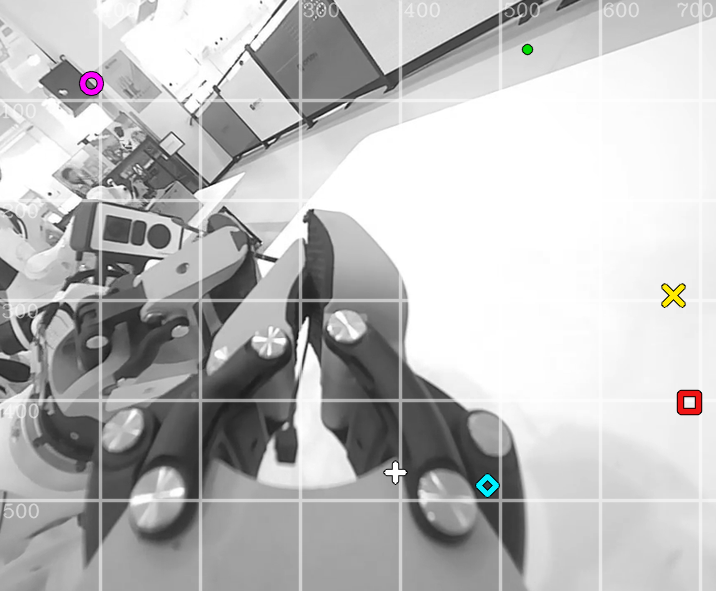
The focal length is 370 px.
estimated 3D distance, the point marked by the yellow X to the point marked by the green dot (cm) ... 219.1
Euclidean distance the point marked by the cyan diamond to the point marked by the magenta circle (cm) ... 458.5
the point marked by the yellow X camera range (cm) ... 21.5
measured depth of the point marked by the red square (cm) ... 18.8
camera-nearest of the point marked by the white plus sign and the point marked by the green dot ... point marked by the white plus sign
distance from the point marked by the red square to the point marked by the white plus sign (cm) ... 18.6
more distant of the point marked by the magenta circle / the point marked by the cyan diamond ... point marked by the magenta circle
